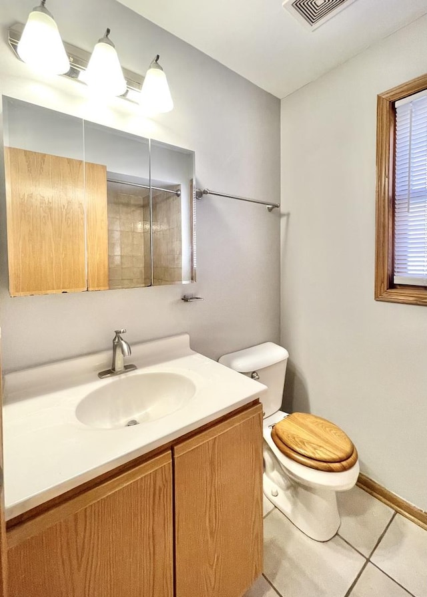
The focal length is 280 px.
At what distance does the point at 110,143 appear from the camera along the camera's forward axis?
44.1 inches

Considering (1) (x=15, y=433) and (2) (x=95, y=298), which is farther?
(2) (x=95, y=298)

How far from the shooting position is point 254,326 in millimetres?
1746

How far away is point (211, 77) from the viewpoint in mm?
1446

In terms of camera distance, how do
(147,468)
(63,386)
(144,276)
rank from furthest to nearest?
(144,276)
(63,386)
(147,468)

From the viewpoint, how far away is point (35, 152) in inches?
37.8

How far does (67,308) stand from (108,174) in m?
0.56

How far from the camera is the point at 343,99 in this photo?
1482 millimetres

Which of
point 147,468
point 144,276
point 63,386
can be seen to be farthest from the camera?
point 144,276

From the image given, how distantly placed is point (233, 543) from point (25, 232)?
1265 mm

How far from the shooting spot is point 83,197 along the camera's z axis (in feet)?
3.49

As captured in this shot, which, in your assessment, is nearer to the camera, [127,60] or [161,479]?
[161,479]

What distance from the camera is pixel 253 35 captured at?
51.4 inches

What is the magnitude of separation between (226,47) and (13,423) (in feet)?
5.95

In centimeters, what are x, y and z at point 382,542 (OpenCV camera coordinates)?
(77, 112, 127)

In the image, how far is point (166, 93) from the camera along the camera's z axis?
1.17 metres

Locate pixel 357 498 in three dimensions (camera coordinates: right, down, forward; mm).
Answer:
(780, 1084, 1501)

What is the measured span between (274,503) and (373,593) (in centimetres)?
50

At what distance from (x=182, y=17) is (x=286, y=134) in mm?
849

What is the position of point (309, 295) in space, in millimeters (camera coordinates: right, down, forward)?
(603, -19, 1731)

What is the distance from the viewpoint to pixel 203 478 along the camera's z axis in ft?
2.72

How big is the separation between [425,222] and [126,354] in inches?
57.7
